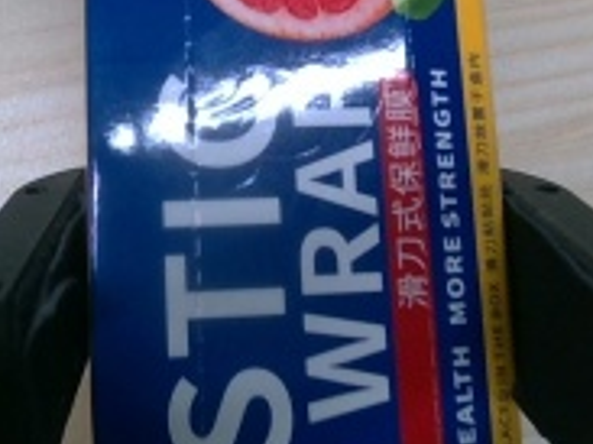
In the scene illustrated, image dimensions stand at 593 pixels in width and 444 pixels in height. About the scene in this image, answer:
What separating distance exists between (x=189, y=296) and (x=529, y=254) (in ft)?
0.132

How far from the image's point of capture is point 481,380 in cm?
8.6

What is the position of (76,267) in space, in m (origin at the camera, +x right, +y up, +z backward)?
(-0.027, -0.006, -0.085)

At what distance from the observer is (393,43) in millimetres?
90

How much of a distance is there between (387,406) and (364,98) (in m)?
0.037

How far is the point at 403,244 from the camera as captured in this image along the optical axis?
0.288 feet

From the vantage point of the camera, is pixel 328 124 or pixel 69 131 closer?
pixel 328 124

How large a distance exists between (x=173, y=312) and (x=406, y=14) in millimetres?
47

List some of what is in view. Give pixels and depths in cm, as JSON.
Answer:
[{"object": "long box", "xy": [293, 189], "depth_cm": 8.7}]

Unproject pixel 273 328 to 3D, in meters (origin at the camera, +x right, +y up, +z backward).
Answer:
(-0.003, -0.013, -0.085)

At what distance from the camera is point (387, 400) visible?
85 millimetres

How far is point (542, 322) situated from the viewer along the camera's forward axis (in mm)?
84

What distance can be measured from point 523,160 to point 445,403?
8.0cm

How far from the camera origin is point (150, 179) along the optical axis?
84 mm

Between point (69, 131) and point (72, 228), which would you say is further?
point (69, 131)

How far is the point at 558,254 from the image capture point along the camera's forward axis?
0.081m

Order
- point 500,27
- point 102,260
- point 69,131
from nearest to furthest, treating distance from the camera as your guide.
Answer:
point 102,260, point 69,131, point 500,27

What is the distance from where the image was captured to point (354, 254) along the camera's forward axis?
0.087 metres
